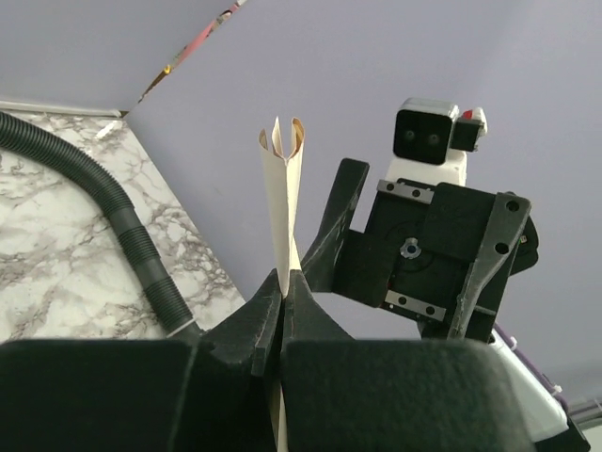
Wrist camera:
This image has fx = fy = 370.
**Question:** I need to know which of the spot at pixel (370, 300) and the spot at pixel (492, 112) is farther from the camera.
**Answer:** The spot at pixel (492, 112).

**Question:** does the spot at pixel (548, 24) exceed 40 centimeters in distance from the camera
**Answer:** Yes.

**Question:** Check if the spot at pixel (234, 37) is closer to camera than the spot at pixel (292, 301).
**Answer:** No.

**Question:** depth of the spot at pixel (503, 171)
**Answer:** 67.2 centimeters.

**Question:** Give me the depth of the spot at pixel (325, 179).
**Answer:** 76.4 centimeters.

